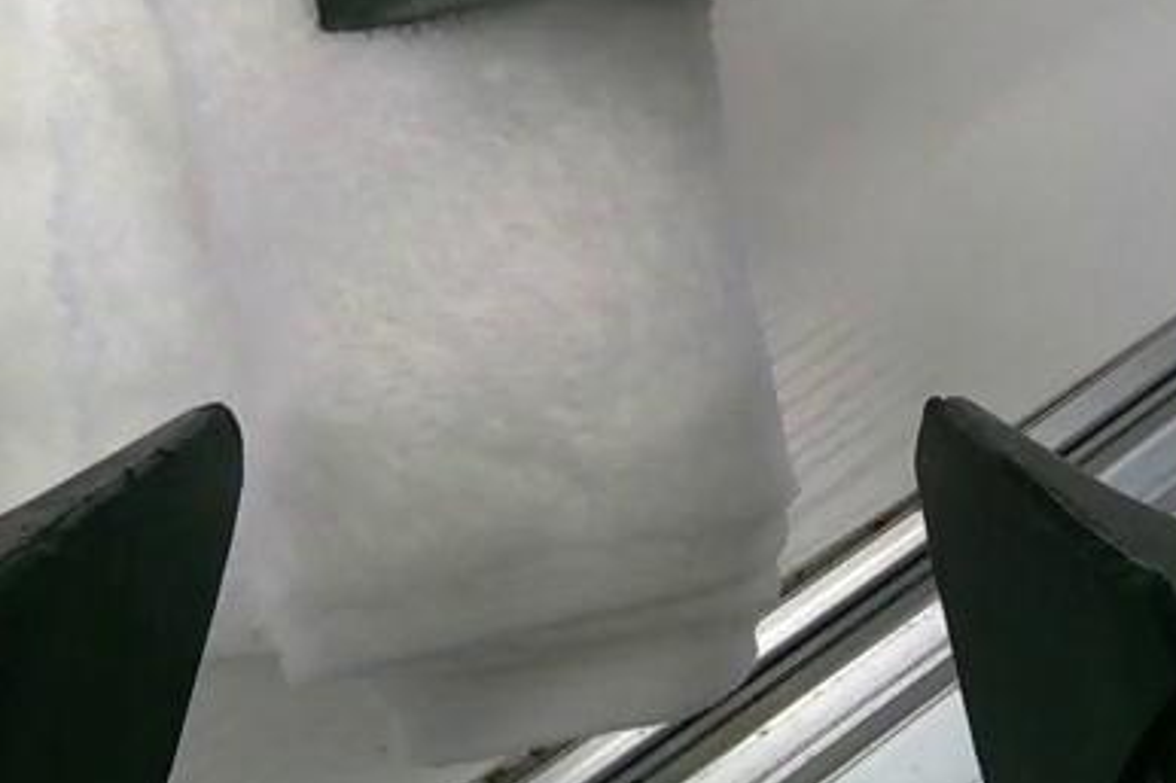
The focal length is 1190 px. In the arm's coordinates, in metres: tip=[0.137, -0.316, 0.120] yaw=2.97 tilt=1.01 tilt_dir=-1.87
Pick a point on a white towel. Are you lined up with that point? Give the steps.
White towel: at (437, 248)
Spot straight below the gripper: (563, 424)
Gap right in the image ~ -0.017 m
Gap up in the image ~ 0.024 m
Image right, in the arm's axes = (cos(yaw), sin(yaw)) = (cos(2.97), sin(2.97)) = (-0.985, 0.171)
Image up, in the arm's axes = (-sin(yaw), cos(yaw)) = (-0.171, -0.985)
Move = gap right * image right + gap up * image up = -0.017 * (-0.985, 0.171) + 0.024 * (-0.171, -0.985) = (0.013, -0.027) m
New position = tip + move = (0.137, -0.316) + (0.013, -0.027) = (0.150, -0.343) m
Length of the move = sqrt(0.013**2 + (-0.027)**2) = 0.030 m
Lined up (within 0.02 m)? 0.030 >= 0.02, so no
